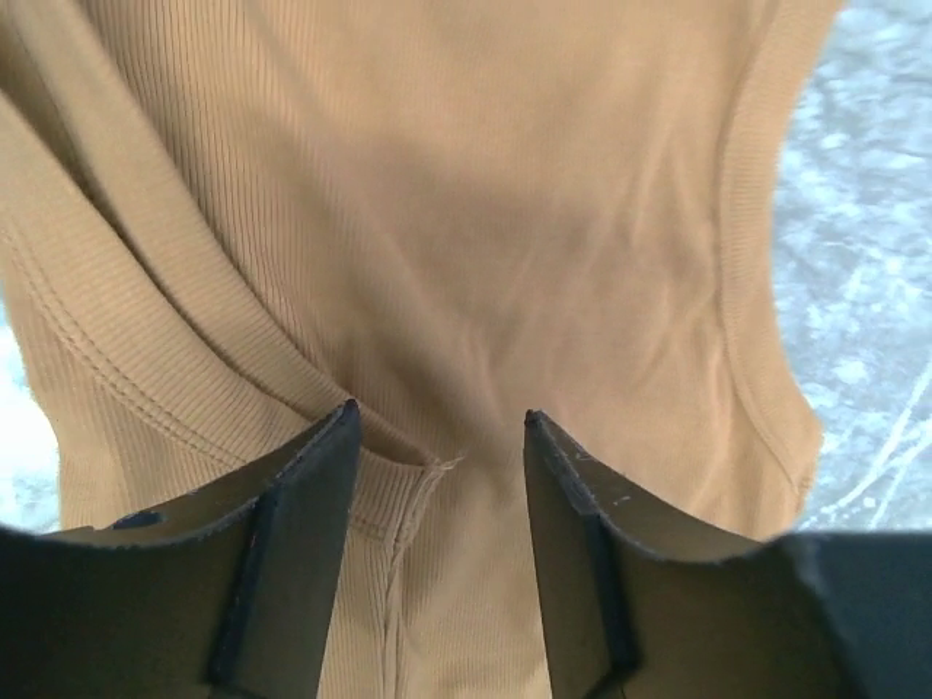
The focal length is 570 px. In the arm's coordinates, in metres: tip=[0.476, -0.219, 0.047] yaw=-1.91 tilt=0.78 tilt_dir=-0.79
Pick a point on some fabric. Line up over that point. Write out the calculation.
Fabric: at (460, 214)
Going straight down, the gripper lands at: (411, 396)
Gap right in the picture ~ 0.016 m
Gap up in the picture ~ 0.053 m
Picture right, in the arm's axes = (cos(yaw), sin(yaw)) = (cos(-1.91), sin(-1.91)) = (-0.333, -0.943)
Picture up, in the arm's axes = (-sin(yaw), cos(yaw)) = (0.943, -0.333)
Move = gap right * picture right + gap up * picture up = 0.016 * (-0.333, -0.943) + 0.053 * (0.943, -0.333) = (0.045, -0.033) m
Target = tip + move = (0.476, -0.219) + (0.045, -0.033) = (0.521, -0.252) m
Length of the move = sqrt(0.045**2 + (-0.033)**2) = 0.056 m
Lined up already (within 0.02 m)? 0.056 >= 0.02, so no
